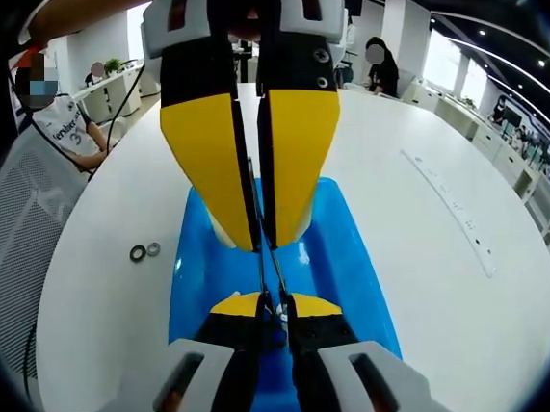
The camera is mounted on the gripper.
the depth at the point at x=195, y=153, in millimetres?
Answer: Roughly 48 millimetres.
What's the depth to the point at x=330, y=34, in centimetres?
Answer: Its depth is about 4.6 centimetres.
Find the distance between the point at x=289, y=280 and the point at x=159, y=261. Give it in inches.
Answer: roughly 4.6 inches
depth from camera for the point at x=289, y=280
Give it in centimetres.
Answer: Roughly 15.7 centimetres.
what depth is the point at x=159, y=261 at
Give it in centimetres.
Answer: 16.0 centimetres from the camera.
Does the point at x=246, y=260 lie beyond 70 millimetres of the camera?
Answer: yes
